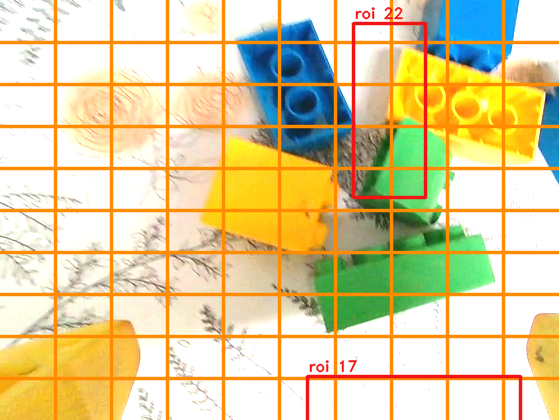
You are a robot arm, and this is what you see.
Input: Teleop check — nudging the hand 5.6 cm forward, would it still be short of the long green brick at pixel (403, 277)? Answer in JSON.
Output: {"estimate": false}
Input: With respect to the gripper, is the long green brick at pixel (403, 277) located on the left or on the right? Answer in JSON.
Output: {"estimate": "right"}
